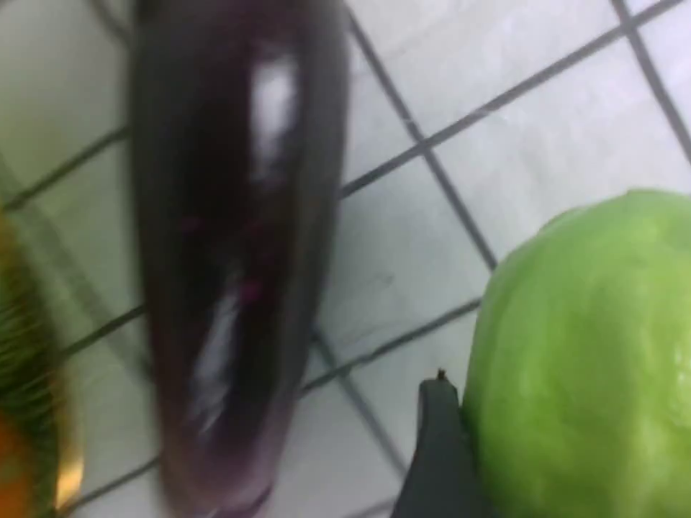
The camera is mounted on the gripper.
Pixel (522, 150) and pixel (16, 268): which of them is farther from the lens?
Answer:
pixel (16, 268)
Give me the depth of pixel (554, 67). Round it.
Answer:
15 cm
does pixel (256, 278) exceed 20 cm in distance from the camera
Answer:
no
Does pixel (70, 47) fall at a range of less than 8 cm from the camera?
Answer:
no
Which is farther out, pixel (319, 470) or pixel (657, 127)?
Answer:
pixel (319, 470)
